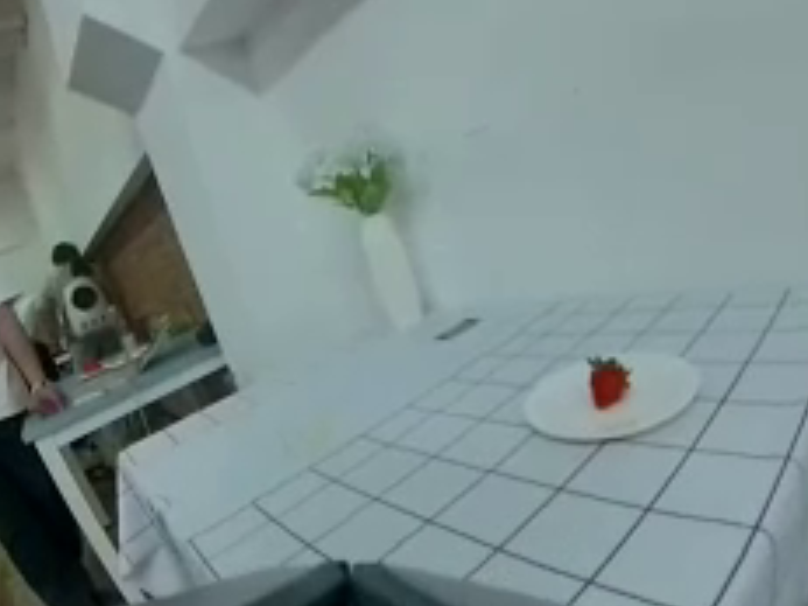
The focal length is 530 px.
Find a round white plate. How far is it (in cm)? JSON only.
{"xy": [666, 387], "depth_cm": 40.3}
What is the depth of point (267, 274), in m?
1.114
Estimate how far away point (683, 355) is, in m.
0.451
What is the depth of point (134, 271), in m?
2.410
